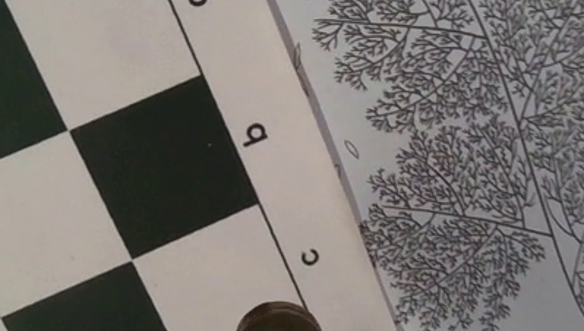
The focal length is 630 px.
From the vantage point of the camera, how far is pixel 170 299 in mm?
167

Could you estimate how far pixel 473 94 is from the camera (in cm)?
17.5

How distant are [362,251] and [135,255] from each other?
0.06 metres

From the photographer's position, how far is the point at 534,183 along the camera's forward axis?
0.596 ft

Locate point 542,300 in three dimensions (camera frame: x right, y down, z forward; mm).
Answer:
(75, 40, 187)

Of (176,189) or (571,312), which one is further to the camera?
(571,312)

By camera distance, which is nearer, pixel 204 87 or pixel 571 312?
pixel 204 87

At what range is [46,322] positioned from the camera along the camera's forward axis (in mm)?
163

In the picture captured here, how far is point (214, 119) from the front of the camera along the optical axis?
6.43 inches

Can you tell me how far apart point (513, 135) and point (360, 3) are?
5.7 centimetres

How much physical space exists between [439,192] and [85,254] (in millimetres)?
98

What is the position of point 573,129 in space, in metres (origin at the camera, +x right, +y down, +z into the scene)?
(0.081, -0.010, 0.181)

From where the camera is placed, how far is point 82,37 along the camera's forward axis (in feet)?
0.51

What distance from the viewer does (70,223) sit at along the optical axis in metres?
0.16

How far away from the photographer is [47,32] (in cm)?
15.4

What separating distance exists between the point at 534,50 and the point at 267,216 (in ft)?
0.29

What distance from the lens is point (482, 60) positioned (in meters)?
0.17

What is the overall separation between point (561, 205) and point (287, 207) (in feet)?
0.27

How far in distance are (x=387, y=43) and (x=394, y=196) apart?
0.04 m

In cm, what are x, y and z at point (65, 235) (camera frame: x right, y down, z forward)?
(-5.9, 1.8, 16.1)

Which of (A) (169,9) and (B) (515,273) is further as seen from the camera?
(B) (515,273)
